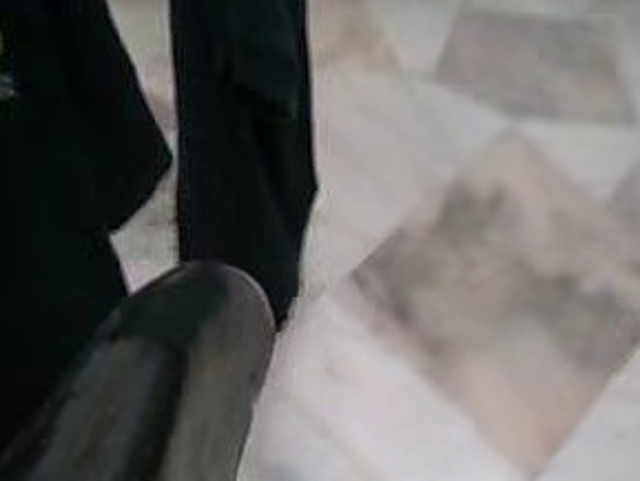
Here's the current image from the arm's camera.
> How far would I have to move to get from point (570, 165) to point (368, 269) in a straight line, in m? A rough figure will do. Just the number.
0.31
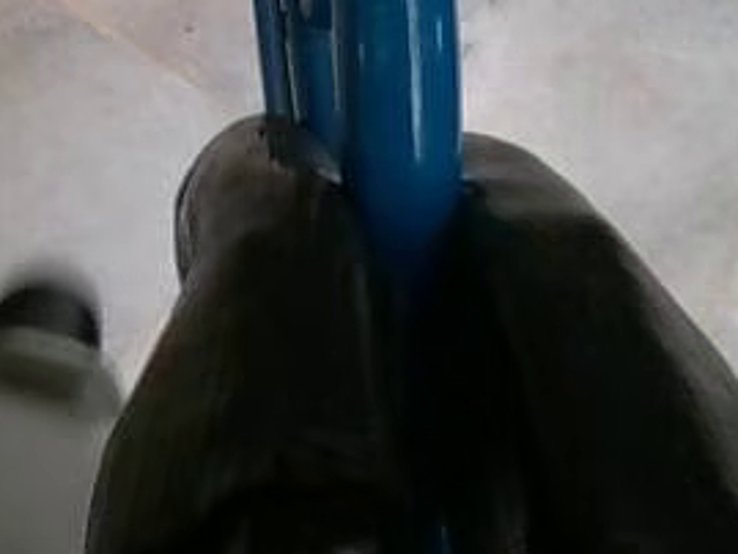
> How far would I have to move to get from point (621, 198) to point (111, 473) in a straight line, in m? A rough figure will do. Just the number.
0.65
